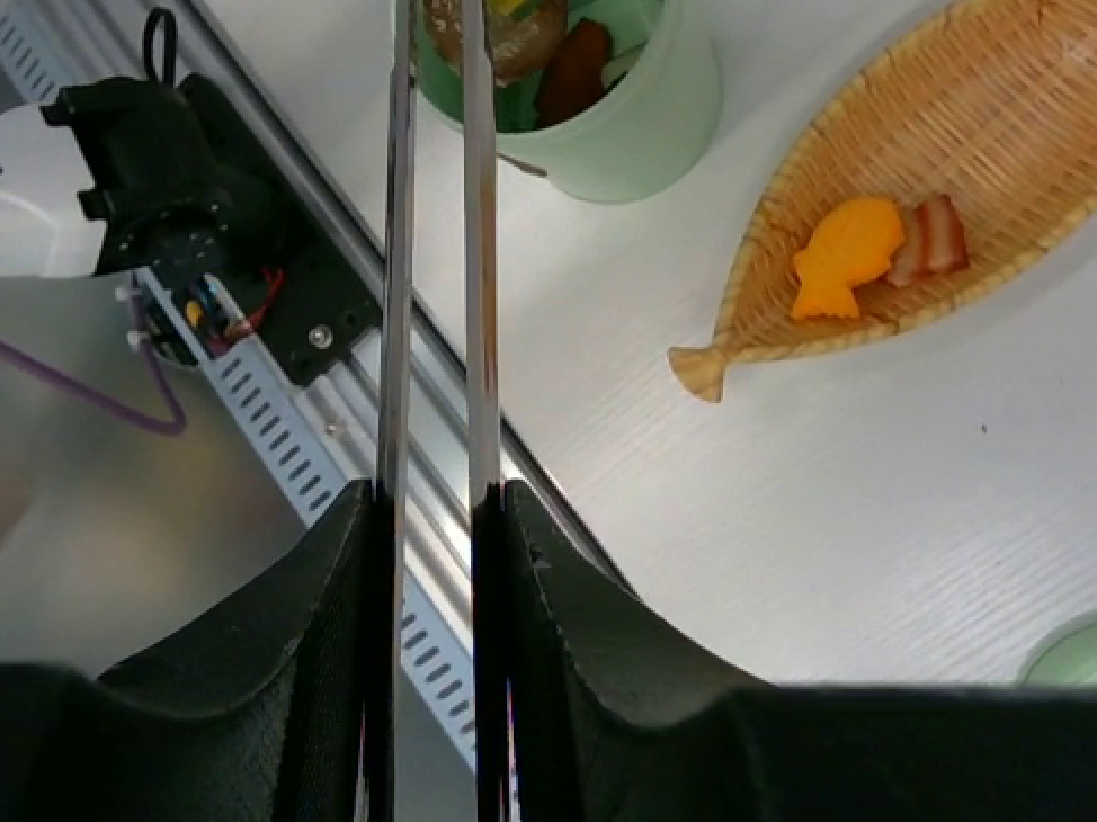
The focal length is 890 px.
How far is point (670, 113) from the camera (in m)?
0.36
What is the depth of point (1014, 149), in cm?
37.8
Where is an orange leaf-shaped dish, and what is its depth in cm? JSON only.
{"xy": [1028, 97], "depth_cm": 37.7}
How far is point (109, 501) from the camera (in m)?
0.58
